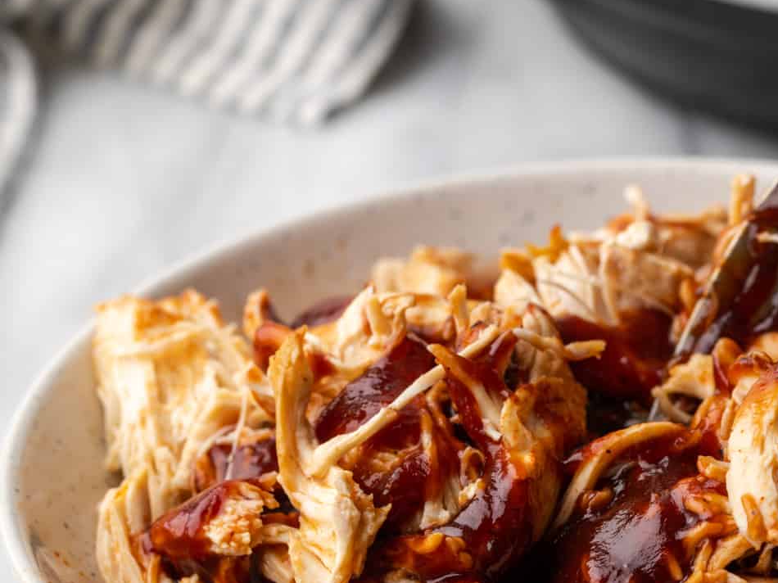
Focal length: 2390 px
Comparing how far the shredded chicken piece at [318, 485] and the shredded chicken at [169, 387] are from the camera, the nearer is the shredded chicken piece.
Comparing how far point [529, 472] and point [285, 193] are from the camera, the nearer is point [529, 472].
The estimated depth of point [316, 574] from the camera is 17.2 inches.
The distance between the lens and point [669, 562] is 17.2 inches.
